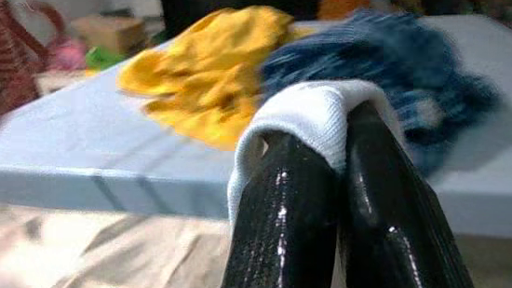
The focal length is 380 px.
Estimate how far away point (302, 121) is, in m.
0.072
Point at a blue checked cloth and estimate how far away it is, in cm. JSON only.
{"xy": [409, 59], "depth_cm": 35.0}
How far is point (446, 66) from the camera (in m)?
0.358
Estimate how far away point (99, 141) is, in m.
0.396
